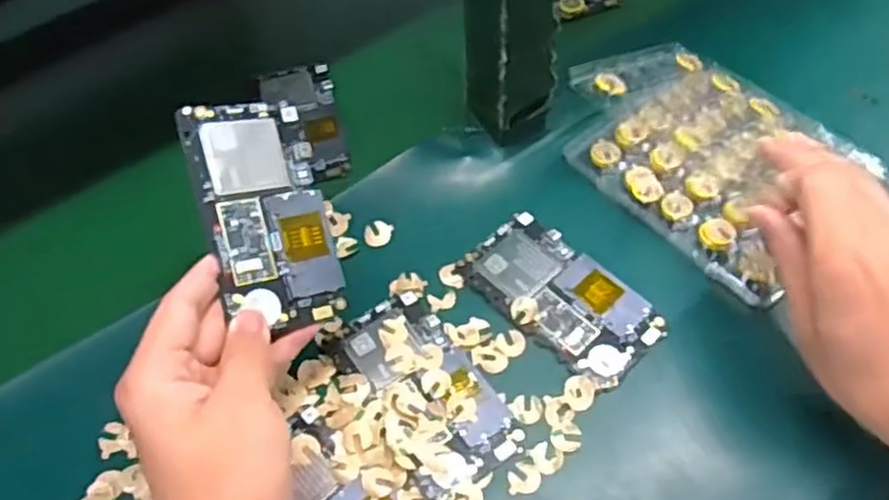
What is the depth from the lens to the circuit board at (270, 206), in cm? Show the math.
Edge pixels: (235, 104), (294, 331)
True size across the view ~ 12.6 cm
Size in the image = sqrt((294 - 235)**2 + (331 - 104)**2) = 235 px
Focal length ~ 740 px
Distance = focal length * true size / size in the image = 740 * 12.6 / 235 = 39.7 cm
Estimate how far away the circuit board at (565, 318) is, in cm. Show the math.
Edge pixels: (488, 237), (637, 362)
True size across the view ~ 12.4 cm
Size in the image = sqrt((637 - 488)**2 + (362 - 237)**2) = 194 px
Distance = focal length * true size / size in the image = 740 * 12.4 / 194 = 47.3 cm
